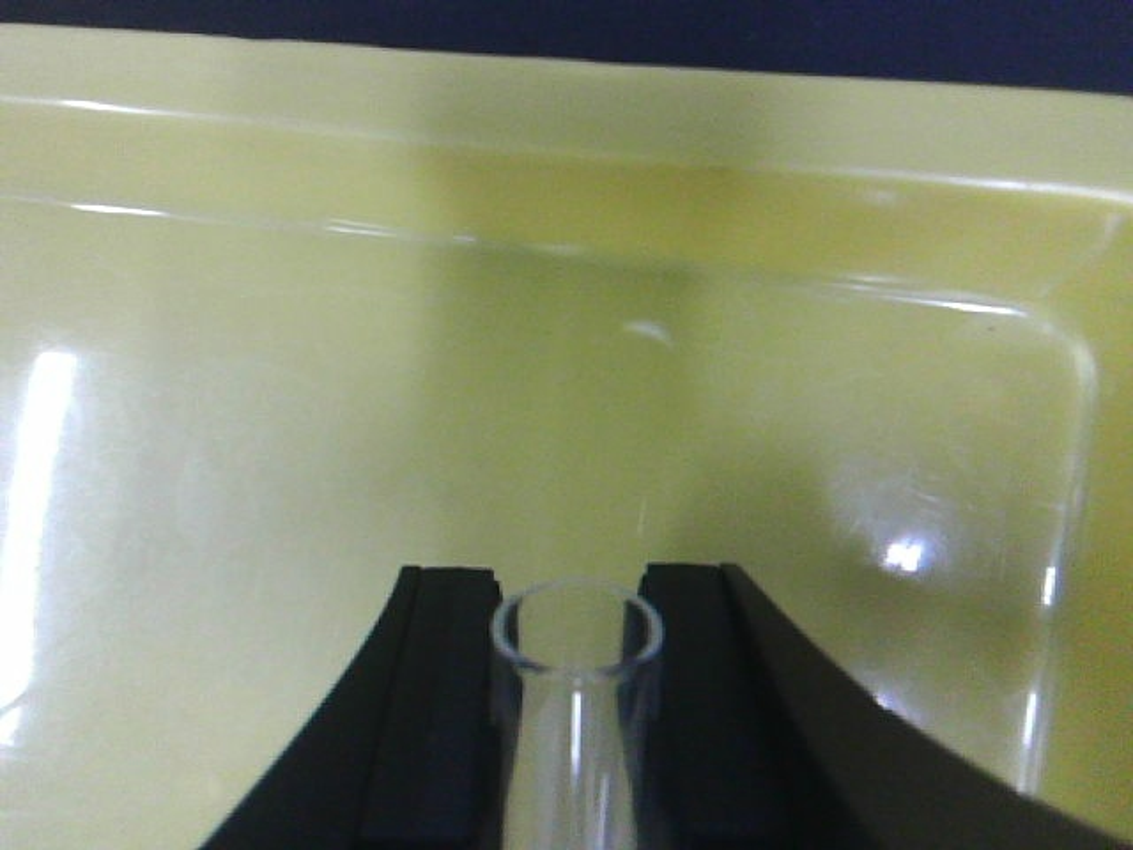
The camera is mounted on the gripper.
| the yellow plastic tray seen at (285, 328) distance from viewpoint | 17.6 centimetres |
